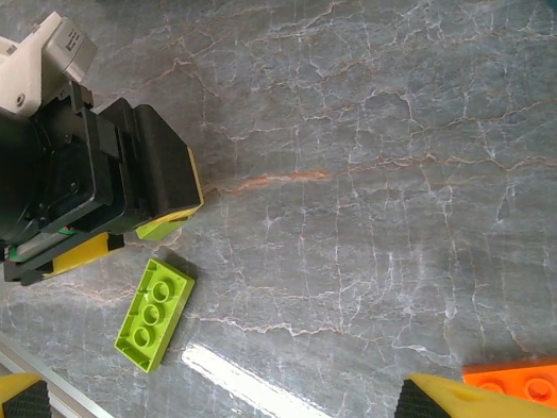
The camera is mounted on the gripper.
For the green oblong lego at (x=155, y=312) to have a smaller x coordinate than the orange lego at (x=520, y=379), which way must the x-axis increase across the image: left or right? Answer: right
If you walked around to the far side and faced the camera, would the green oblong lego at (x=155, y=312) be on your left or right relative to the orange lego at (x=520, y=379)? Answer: right
